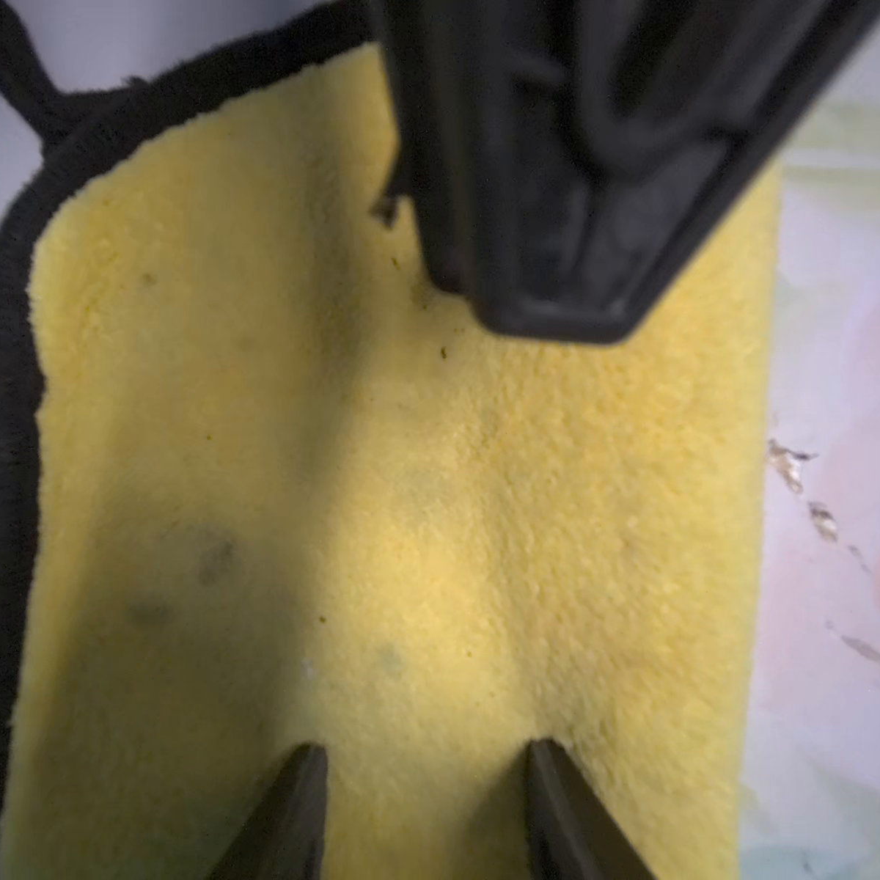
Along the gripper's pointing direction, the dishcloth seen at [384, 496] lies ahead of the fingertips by 0.7 inches.
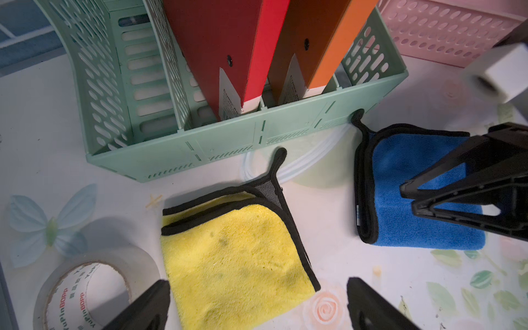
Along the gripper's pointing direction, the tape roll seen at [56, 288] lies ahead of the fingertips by 1.9 inches.
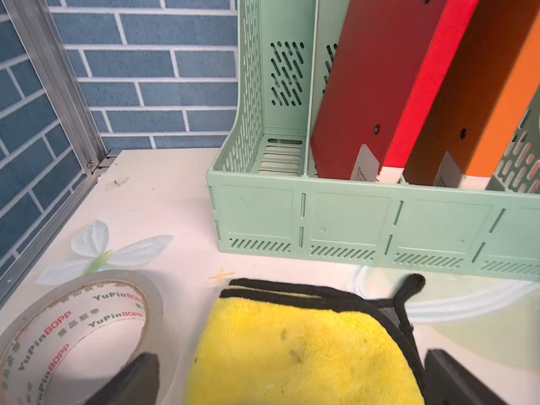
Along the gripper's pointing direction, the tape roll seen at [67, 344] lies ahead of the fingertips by 2.8 inches.
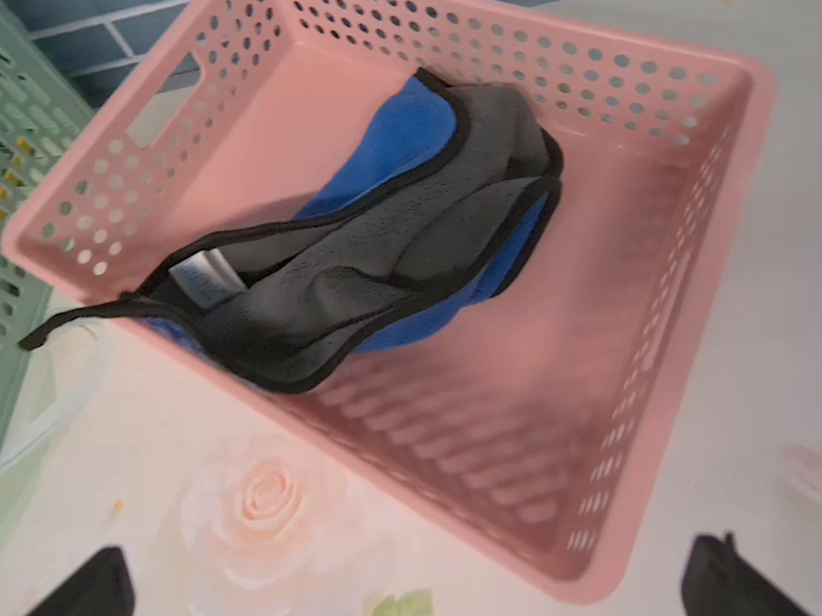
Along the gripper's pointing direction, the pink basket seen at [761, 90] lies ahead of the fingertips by 8.7 inches.
